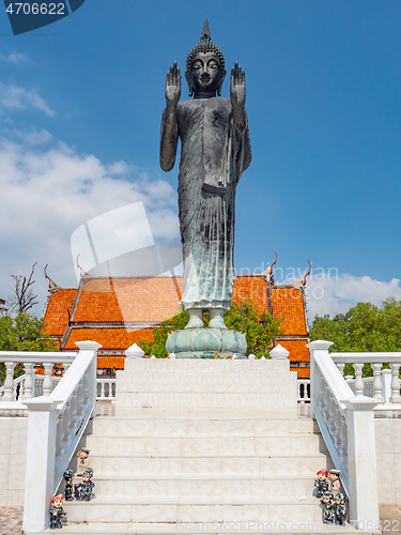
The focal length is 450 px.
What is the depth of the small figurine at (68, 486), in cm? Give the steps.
Edge pixels: (69, 469), (68, 500)
Actual size ≈ 31.5 cm
Size in the image = √((69 − 68)² + (500 − 469)²) = 31 px
Distance from the camera = focal length × actual size ÷ size in the image = 450 × 31.5 ÷ 31 = 457.3 cm
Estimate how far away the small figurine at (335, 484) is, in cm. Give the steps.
Edge pixels: (333, 468), (334, 496)
Actual size ≈ 27.8 cm
Size in the image = √((334 − 333)² + (496 − 468)²) = 28 px
Distance from the camera = focal length × actual size ÷ size in the image = 450 × 27.8 ÷ 28 = 446.8 cm
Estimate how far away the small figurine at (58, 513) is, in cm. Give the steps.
Edge pixels: (57, 494), (58, 528)
Actual size ≈ 31.2 cm
Size in the image = √((58 − 57)² + (528 − 494)²) = 34 px
Distance from the camera = focal length × actual size ÷ size in the image = 450 × 31.2 ÷ 34 = 412.9 cm
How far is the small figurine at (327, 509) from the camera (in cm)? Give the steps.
Edge pixels: (325, 491), (330, 524)
Actual size ≈ 31.6 cm
Size in the image = √((330 − 325)² + (524 − 491)²) = 33 px
Distance from the camera = focal length × actual size ÷ size in the image = 450 × 31.6 ÷ 33 = 430.9 cm
